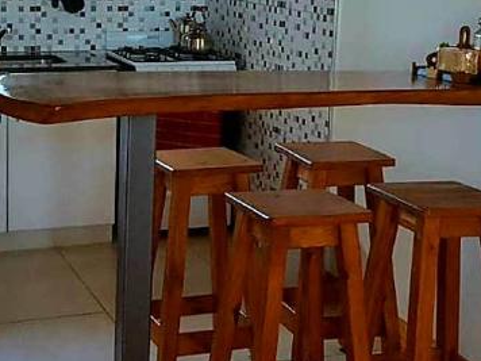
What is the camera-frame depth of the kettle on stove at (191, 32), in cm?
483.2
